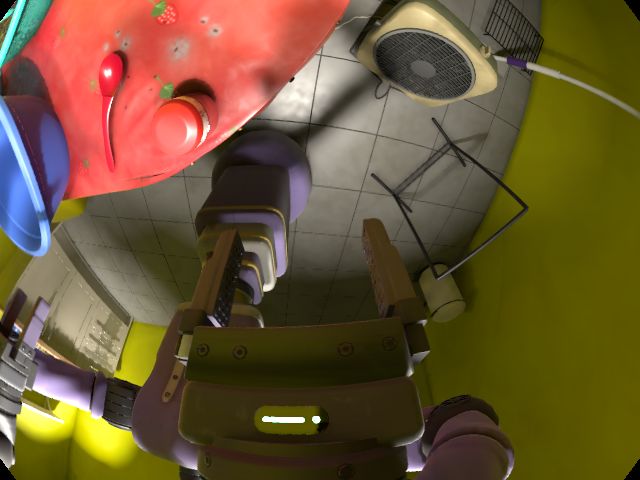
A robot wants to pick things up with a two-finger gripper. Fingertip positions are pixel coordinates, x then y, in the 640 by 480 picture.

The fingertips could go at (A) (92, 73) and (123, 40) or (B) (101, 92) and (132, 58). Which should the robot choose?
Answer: B

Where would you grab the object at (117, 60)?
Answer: [[97, 107], [125, 115]]

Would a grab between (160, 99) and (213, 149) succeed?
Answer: Yes

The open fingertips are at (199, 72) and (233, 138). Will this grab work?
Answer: No

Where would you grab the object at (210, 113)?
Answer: [[170, 90], [203, 153]]

